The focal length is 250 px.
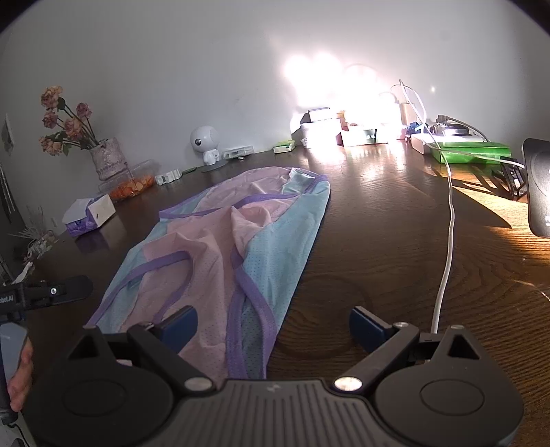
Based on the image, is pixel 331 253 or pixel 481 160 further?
pixel 481 160

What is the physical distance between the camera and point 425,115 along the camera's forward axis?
0.483 metres

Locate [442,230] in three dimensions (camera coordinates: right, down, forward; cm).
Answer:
(15.7, -1.8, 19.9)

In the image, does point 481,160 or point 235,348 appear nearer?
point 235,348

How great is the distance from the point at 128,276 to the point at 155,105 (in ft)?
2.327

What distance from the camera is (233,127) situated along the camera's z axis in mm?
685

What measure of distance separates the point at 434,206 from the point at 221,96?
2.132ft

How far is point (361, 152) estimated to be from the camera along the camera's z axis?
1.521 feet

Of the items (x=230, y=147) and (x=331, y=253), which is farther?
(x=230, y=147)

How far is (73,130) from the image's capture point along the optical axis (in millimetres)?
633

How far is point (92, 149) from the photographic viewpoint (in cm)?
74.6

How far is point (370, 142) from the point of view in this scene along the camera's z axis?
0.501m

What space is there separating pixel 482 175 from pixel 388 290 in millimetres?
276

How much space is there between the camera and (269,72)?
0.559m

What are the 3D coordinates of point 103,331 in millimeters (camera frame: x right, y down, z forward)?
(-170, 82, 208)

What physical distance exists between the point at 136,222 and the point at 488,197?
59.3 cm

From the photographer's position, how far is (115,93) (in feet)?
2.284
